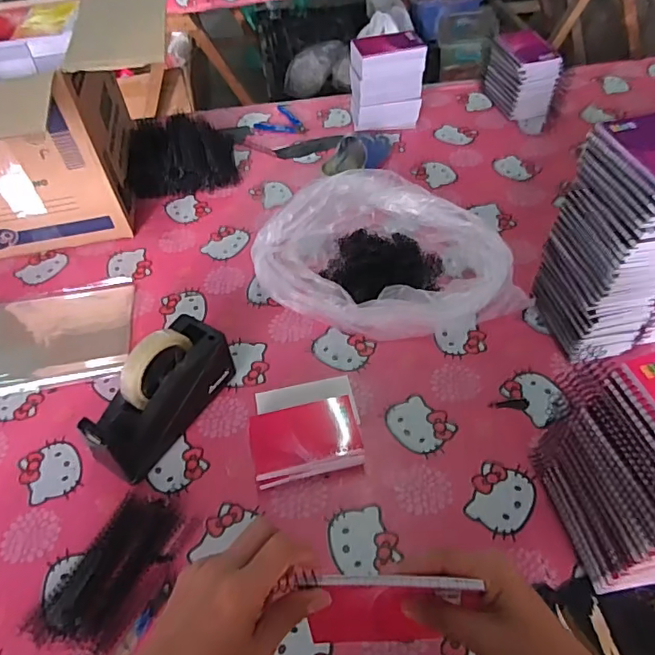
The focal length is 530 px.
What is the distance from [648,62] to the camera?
1.299 metres

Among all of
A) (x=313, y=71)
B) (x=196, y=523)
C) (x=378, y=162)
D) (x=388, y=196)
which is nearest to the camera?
(x=196, y=523)

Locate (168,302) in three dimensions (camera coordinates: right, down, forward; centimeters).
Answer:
(-26.3, -4.2, 87.1)

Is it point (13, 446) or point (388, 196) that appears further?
point (388, 196)

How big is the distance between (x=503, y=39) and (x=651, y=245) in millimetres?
736

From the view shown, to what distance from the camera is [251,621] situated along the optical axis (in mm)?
337

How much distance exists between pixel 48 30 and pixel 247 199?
0.429 meters

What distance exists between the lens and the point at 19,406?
0.759 meters

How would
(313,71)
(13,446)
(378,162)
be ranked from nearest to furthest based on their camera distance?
(13,446) < (378,162) < (313,71)

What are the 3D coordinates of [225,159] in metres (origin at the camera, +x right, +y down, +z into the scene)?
(-0.210, -0.346, 1.087)

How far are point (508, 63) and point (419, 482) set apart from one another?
91.8cm

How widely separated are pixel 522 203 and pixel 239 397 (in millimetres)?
625

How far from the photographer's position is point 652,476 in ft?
1.439

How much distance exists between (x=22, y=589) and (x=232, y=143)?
908 millimetres

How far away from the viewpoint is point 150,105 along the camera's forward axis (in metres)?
2.337

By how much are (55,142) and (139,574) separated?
640 millimetres

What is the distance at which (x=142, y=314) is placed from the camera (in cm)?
85.4

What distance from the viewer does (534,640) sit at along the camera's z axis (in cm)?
34.9

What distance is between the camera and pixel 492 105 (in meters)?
1.208

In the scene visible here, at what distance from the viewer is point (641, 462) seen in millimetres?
447

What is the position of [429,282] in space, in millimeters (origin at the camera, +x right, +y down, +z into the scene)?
(163, -73, 842)

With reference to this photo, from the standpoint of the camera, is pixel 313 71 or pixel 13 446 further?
pixel 313 71
